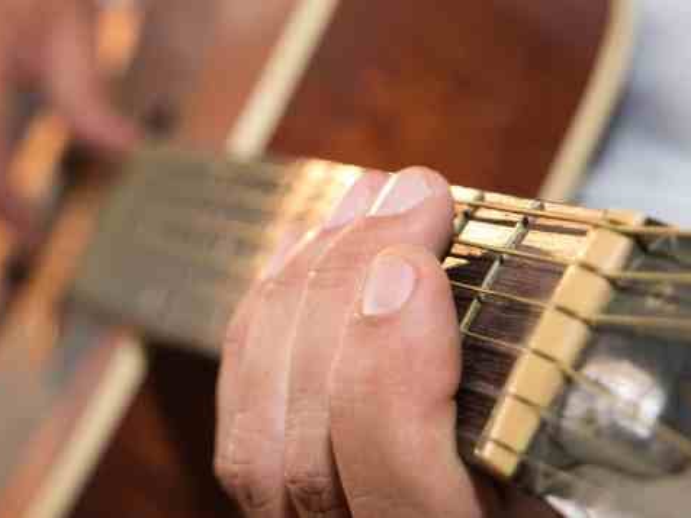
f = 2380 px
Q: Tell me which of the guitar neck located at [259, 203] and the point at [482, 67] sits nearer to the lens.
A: The guitar neck located at [259, 203].
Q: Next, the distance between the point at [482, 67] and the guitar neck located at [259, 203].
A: 0.173 m.
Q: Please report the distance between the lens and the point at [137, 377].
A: 0.933 m.
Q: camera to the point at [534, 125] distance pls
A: 0.869 m.
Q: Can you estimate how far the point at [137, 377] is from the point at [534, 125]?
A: 0.185 m.
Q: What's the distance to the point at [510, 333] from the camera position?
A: 0.570 m.
